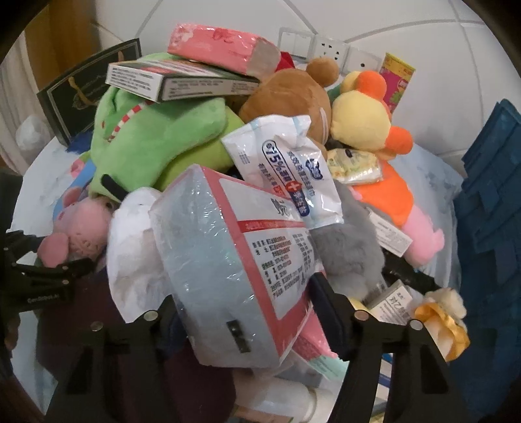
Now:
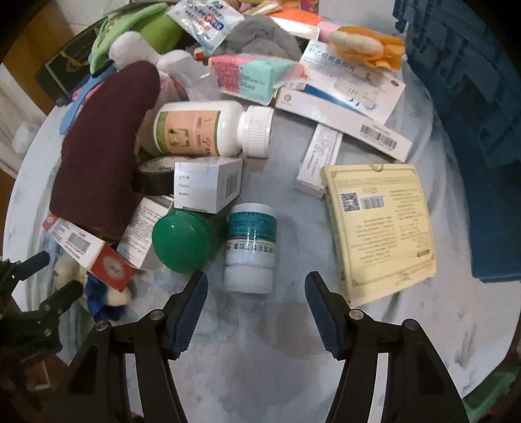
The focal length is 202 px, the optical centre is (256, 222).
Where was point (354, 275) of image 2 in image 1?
out of view
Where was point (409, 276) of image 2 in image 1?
out of view
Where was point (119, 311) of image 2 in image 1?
out of view
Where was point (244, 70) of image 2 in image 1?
[324, 360]
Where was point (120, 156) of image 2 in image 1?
out of view
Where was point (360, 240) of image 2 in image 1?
out of view
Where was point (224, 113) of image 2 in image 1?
[295, 418]
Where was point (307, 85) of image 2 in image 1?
hidden
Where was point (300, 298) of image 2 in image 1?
out of view
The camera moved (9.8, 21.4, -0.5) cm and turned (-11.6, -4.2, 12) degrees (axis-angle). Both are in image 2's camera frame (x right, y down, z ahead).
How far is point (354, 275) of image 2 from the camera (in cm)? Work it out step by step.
Match in image 1: out of view, so can't triangulate
Depth ≈ 12.4 cm
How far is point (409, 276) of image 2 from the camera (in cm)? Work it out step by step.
Match in image 1: out of view, so can't triangulate
Depth ≈ 12.2 cm
